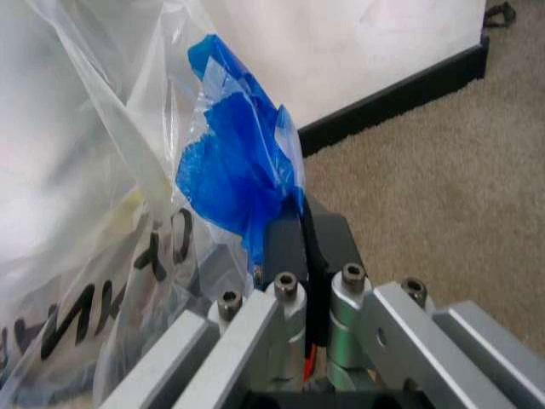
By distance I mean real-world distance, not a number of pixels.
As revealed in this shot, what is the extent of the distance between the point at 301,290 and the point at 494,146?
1.533ft

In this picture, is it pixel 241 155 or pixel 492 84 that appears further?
pixel 492 84

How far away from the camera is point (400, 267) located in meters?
0.369

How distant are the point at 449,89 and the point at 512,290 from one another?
0.289m

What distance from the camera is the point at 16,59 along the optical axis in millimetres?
330

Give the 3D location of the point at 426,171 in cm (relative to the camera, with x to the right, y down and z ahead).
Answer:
(24.4, -4.2, 42.9)

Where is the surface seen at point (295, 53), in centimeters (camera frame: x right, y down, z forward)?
(3.9, -18.1, 43.2)

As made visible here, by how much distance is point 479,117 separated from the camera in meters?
0.443

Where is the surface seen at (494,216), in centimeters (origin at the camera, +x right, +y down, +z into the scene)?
(29.3, 0.9, 35.8)

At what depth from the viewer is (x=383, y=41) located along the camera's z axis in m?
0.436

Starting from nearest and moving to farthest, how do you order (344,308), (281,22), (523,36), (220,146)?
(344,308), (220,146), (281,22), (523,36)

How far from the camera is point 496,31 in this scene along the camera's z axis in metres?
0.525

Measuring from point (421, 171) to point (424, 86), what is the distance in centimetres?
12.8

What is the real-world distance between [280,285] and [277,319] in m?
0.010

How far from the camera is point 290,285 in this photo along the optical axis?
8.4cm

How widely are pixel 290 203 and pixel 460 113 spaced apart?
0.476 m

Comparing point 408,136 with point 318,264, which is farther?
point 408,136

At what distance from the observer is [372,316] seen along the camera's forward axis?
77 millimetres

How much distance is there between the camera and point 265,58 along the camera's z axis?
0.432 m

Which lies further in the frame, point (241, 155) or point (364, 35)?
point (364, 35)

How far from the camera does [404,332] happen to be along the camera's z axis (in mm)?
65

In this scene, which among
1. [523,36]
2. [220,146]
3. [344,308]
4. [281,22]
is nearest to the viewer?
[344,308]

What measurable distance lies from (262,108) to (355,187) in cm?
37.5
